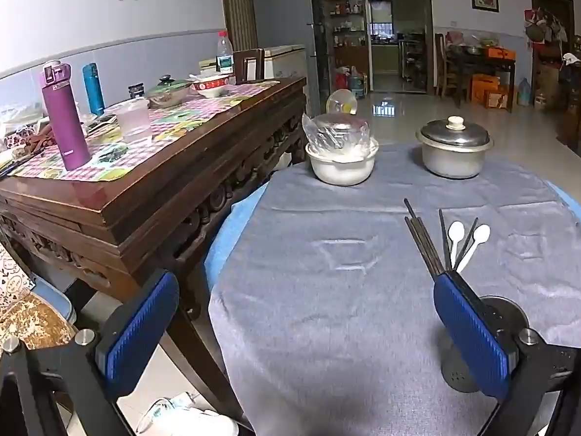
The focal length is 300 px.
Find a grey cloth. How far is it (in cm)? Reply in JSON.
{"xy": [333, 339], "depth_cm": 36.6}
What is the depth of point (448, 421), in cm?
23.2
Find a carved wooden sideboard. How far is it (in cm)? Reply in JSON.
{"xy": [109, 233], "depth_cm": 34.5}
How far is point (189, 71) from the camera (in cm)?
199.5
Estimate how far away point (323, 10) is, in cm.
328.5
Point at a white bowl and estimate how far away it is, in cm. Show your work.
Location: (338, 173)
Opposite edges: (312, 165), (374, 162)
Apparent size = √((374 - 312)² + (165 - 162)²) = 62 px
Physical size ≈ 15.2 cm
Depth = focal length · physical size / apparent size = 300 · 15.2 / 62 = 73.5 cm
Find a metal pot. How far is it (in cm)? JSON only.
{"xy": [455, 144], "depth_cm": 67.1}
